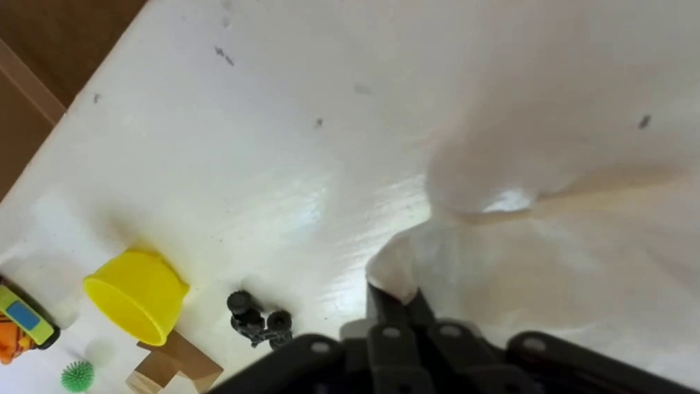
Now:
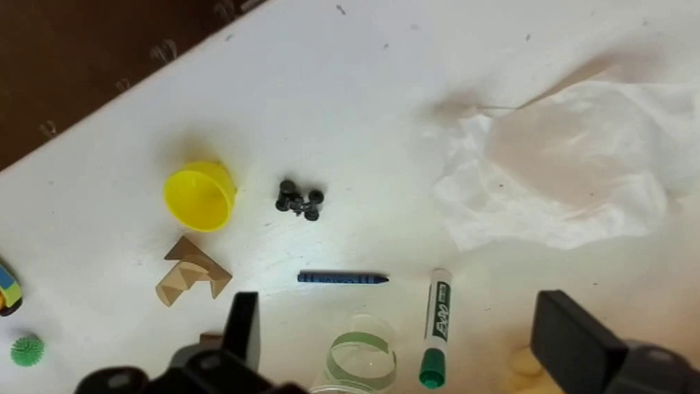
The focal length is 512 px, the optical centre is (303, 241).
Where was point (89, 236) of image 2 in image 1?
[80, 294]
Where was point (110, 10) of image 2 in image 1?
out of view
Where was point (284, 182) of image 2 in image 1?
[236, 294]
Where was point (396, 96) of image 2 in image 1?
[358, 208]
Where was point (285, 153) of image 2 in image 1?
[227, 257]
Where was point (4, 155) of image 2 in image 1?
hidden
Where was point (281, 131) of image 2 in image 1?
[211, 231]
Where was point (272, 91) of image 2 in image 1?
[179, 178]
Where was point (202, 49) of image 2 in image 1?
[76, 115]
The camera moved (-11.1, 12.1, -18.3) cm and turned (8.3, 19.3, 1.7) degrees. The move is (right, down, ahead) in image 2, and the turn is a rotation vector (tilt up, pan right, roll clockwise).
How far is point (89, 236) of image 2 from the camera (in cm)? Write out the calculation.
In image 1: (80, 294)
Lens distortion: small
Without the rotation = (80, 294) rotated by (-8.3, -19.3, -1.7) degrees = (-181, 407)
Disparity in x = -181 - 89 = -270 px
Pixels from centre = -181 - 303 = -484 px
Depth = (focal length × move right - pixels from centre × move ahead) / disparity = (512 × (-11.1) - (-484) × (-18.3)) / (-270) = (-5683.2 - 8857.2) / (-270) = -14540.4 / (-270) = 53.9 cm
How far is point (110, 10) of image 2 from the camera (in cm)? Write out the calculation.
In image 1: out of view, so can't triangulate
Depth by eye ≈ 130.8 cm
